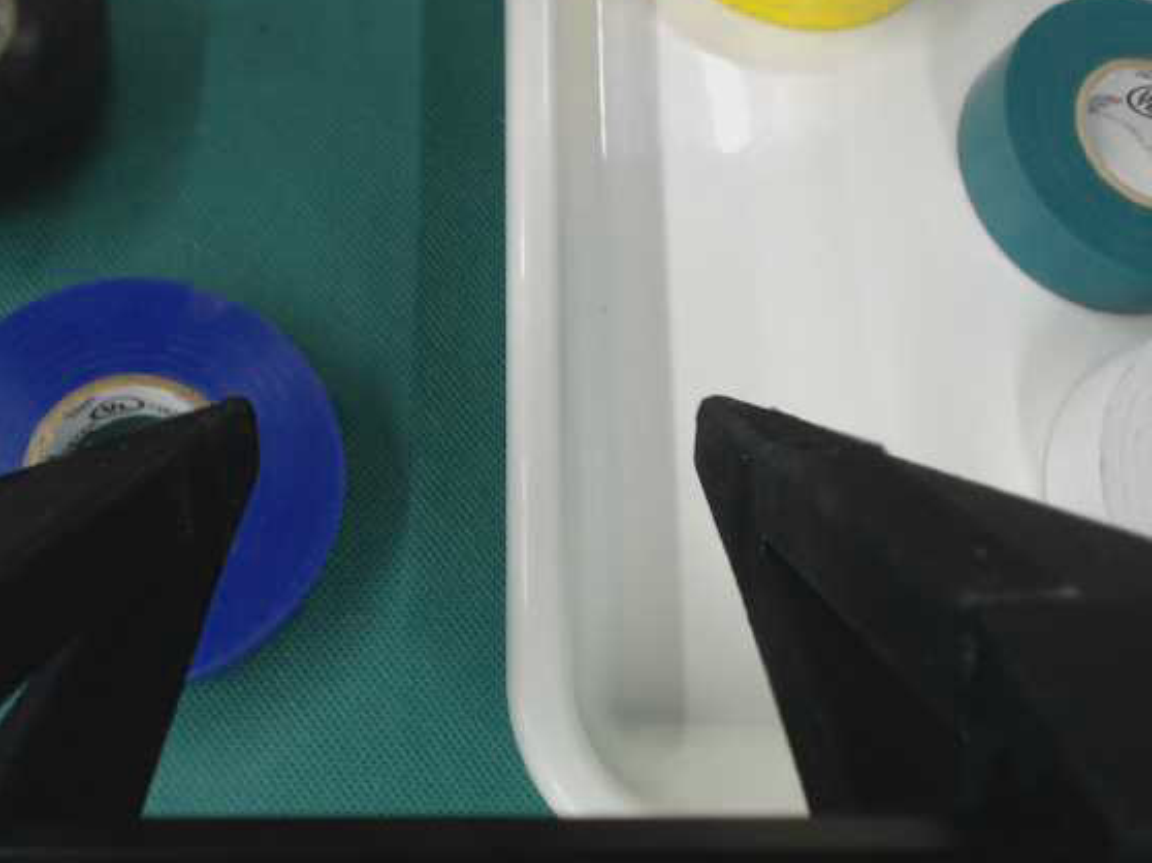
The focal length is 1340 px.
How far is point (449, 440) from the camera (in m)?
0.268
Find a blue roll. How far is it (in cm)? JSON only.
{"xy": [1072, 221], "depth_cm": 28.2}
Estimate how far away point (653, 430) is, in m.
0.273
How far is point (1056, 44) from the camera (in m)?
0.296
